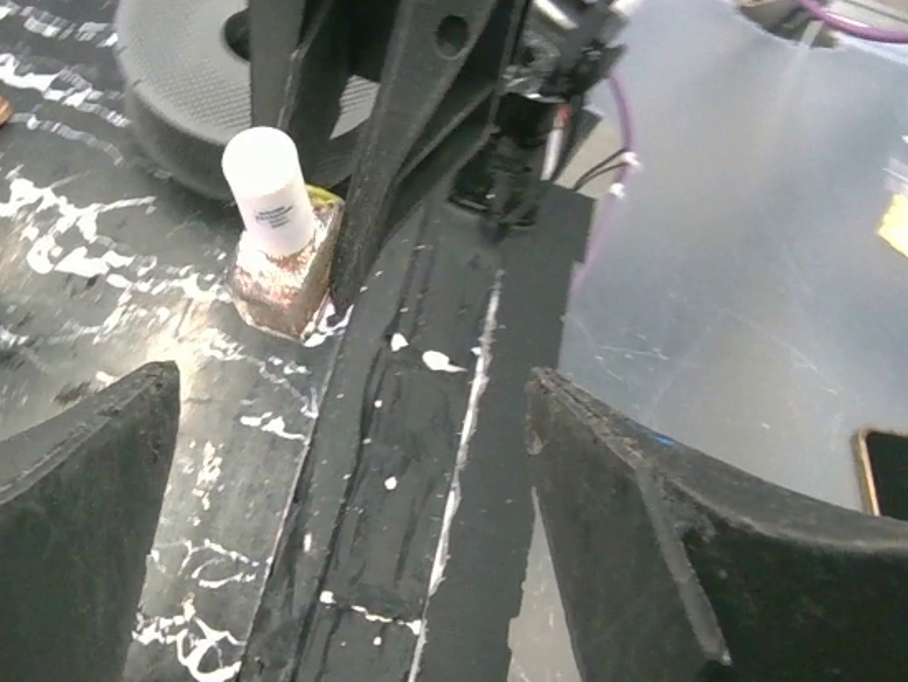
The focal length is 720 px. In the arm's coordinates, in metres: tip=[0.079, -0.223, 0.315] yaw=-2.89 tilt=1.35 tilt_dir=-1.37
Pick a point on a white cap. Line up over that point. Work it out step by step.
White cap: at (261, 169)
Spot straight below the gripper: (254, 555)
Gap right in the picture ≈ -0.022 m
Gap up in the picture ≈ 0.035 m
Picture right, in the arm's axes = (cos(yaw), sin(yaw)) = (cos(-2.89), sin(-2.89)) = (-0.969, -0.249)
Picture up, in the arm's axes = (-sin(yaw), cos(yaw)) = (0.249, -0.969)
Move = gap right × picture right + gap up × picture up = -0.022 × (-0.969, -0.249) + 0.035 × (0.249, -0.969) = (0.030, -0.028) m
Target = tip + move = (0.079, -0.223) + (0.030, -0.028) = (0.109, -0.251) m
Distance to move = √(0.030² + (-0.028)²) = 0.041 m
Lined up before the move (within 0.02 m)? 0.041 ≥ 0.02, so no
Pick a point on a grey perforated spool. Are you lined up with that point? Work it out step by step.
Grey perforated spool: at (184, 71)
Spot straight below the gripper: (254, 555)
Gap right in the picture ≈ -0.070 m
Gap up in the picture ≈ 0.295 m
Picture right, in the arm's axes = (cos(yaw), sin(yaw)) = (cos(-2.89), sin(-2.89)) = (-0.969, -0.249)
Picture up, in the arm's axes = (-sin(yaw), cos(yaw)) = (0.249, -0.969)
Move = gap right × picture right + gap up × picture up = -0.070 × (-0.969, -0.249) + 0.295 × (0.249, -0.969) = (0.141, -0.268) m
Target = tip + move = (0.079, -0.223) + (0.141, -0.268) = (0.220, -0.491) m
Distance to move = √(0.141² + (-0.268)²) = 0.303 m
Lined up (within 0.02 m)? 0.303 ≥ 0.02, so no
